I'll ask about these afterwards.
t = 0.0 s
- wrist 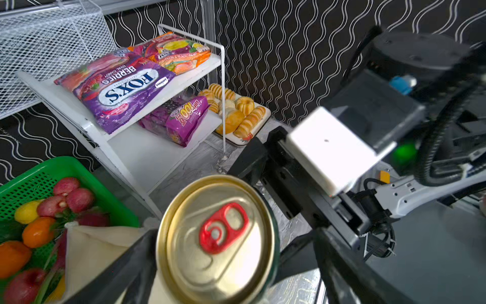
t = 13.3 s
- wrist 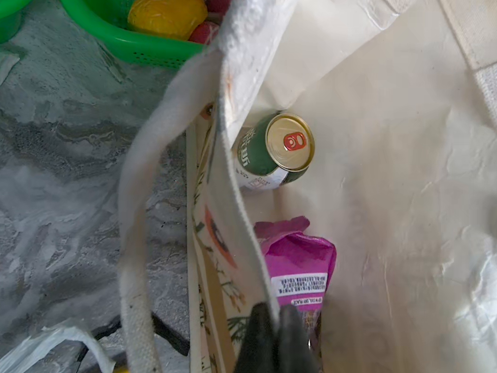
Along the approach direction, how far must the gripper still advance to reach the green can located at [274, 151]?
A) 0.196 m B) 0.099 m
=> A
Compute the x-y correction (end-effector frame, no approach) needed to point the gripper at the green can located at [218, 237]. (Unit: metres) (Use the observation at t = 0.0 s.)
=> left 0.009 m; up 0.014 m
